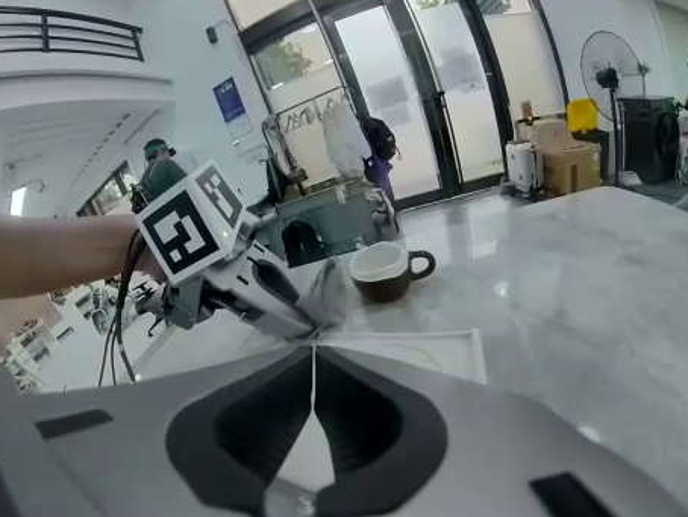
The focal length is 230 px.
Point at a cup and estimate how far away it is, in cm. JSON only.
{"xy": [381, 272], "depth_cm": 32.4}
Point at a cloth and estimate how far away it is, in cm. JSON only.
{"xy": [347, 147], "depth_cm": 215.7}
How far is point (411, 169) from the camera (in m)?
2.47
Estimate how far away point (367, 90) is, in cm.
223.3
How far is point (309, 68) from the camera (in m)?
2.25
